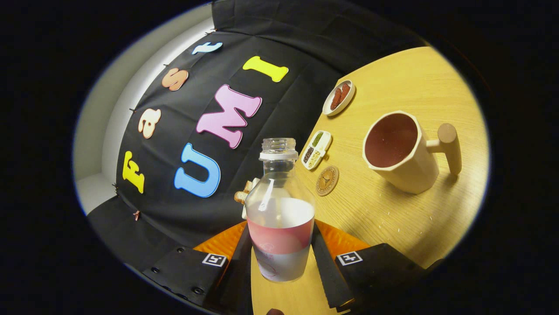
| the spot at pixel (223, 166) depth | 731 mm |
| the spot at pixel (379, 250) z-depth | 64 mm |
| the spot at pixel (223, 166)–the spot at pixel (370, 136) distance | 717 mm |
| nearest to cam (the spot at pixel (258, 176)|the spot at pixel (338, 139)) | the spot at pixel (338, 139) |
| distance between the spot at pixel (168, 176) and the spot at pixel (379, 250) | 985 mm |
